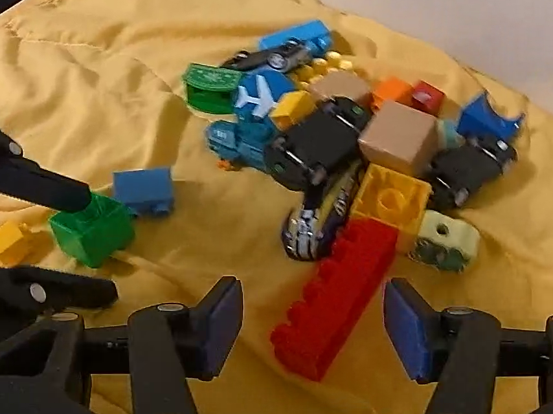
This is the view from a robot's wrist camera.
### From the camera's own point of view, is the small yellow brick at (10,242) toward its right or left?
left

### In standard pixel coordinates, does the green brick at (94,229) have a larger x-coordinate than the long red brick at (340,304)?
no

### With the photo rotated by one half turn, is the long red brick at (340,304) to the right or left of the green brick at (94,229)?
left

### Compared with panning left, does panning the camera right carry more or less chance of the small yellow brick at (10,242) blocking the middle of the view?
less

